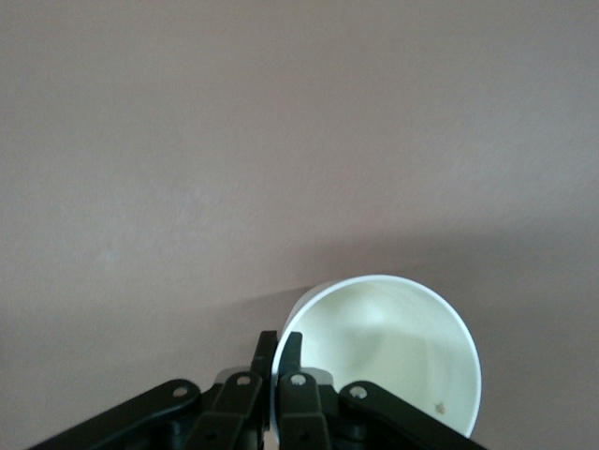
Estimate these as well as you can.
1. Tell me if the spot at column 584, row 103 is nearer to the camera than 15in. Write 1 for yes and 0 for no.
1
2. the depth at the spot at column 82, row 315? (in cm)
It's about 22.4cm away.
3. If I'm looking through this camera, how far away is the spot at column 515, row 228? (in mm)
I'd estimate 225mm.
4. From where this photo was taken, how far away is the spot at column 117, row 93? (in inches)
Close to 9.0in.
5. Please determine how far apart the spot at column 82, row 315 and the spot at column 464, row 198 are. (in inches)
About 9.8in apart.
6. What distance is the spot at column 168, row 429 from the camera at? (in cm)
About 10.5cm from the camera.
